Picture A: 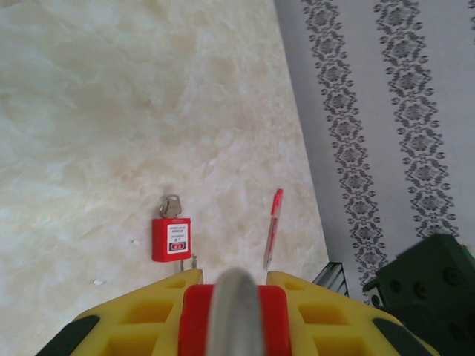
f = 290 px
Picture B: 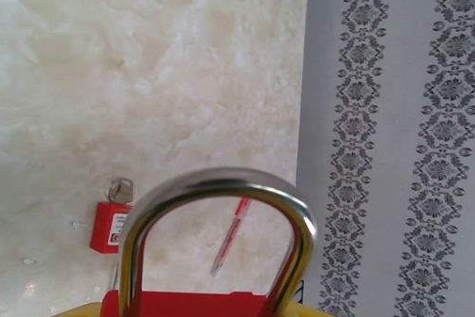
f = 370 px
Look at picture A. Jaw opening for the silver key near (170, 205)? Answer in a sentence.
The estimated width of the silver key near (170, 205) is 2.4 cm.
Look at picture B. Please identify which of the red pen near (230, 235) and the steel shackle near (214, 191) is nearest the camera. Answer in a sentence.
The red pen near (230, 235) and the steel shackle near (214, 191) differ in depth, and the closer of them is the steel shackle.
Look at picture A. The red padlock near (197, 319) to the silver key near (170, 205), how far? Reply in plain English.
Straight-line distance, the red padlock near (197, 319) to the silver key near (170, 205): 27.7 cm.
